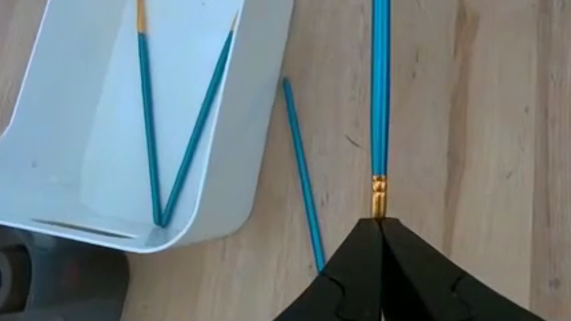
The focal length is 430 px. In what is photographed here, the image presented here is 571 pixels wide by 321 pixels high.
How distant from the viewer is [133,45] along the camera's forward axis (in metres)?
0.312

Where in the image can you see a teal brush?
[382,47]

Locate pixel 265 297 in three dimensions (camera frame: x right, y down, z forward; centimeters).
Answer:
(-1.1, 8.1, 25.7)

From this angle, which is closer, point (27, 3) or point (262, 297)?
point (262, 297)

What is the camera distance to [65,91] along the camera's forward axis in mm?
286

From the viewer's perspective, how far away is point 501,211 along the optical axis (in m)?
0.227

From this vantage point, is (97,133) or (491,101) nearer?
(491,101)

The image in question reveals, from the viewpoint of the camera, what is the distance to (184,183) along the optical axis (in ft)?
0.919

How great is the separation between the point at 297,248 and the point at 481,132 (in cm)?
12.7

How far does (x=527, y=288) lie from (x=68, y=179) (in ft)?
0.935

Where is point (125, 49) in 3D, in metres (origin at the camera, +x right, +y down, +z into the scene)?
(-0.110, -0.077, 0.313)

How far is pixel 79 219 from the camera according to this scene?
0.258 metres

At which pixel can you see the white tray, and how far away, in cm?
(253,73), 23.2 cm

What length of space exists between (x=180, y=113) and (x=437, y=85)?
0.165 metres

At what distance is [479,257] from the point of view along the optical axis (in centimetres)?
22.6

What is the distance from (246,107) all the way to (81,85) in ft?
0.439

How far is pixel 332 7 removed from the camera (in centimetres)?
27.9

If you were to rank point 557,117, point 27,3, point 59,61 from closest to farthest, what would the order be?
1. point 557,117
2. point 59,61
3. point 27,3

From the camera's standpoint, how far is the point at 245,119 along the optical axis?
0.758 feet
